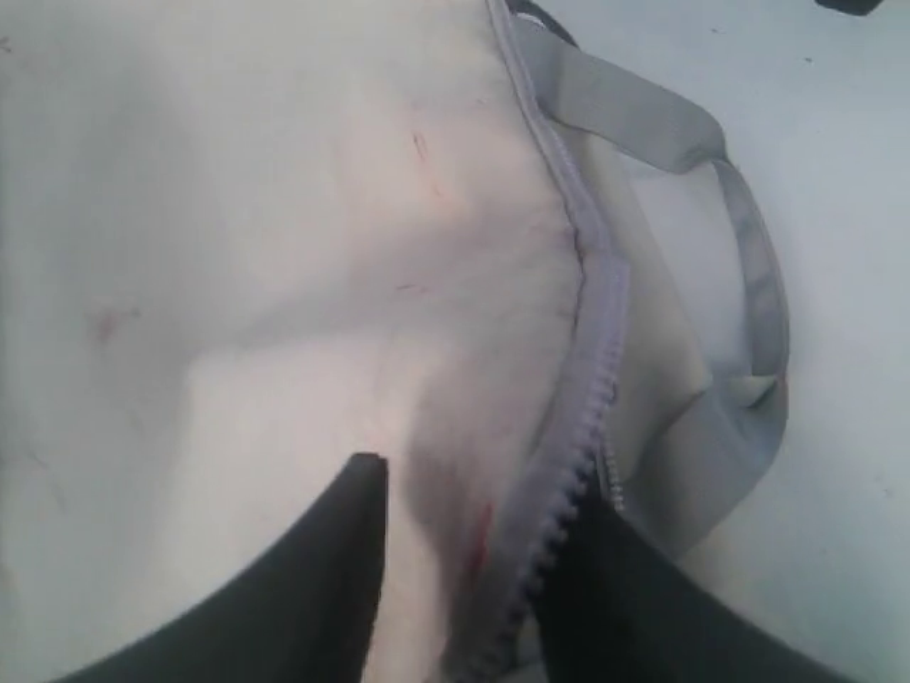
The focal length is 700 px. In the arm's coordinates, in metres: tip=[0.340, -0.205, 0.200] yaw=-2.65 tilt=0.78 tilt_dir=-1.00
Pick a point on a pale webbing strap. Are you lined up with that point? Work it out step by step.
Pale webbing strap: at (700, 468)
Where the gripper would land, going straight down: (489, 570)
Gap right in the picture ≈ 0.083 m
Gap up in the picture ≈ 0.035 m
Picture right, in the arm's axes = (cos(yaw), sin(yaw)) = (cos(-2.65), sin(-2.65)) = (-0.882, -0.472)
Picture up, in the arm's axes = (-sin(yaw), cos(yaw)) = (0.472, -0.882)
Move = gap right × picture right + gap up × picture up = 0.083 × (-0.882, -0.472) + 0.035 × (0.472, -0.882) = (-0.057, -0.070) m
New position = tip + move = (0.340, -0.205) + (-0.057, -0.070) = (0.283, -0.275) m
Distance to move = √((-0.057)² + (-0.070)²) = 0.090 m
Lined up (within 0.02 m)? 0.090 ≥ 0.02, so no
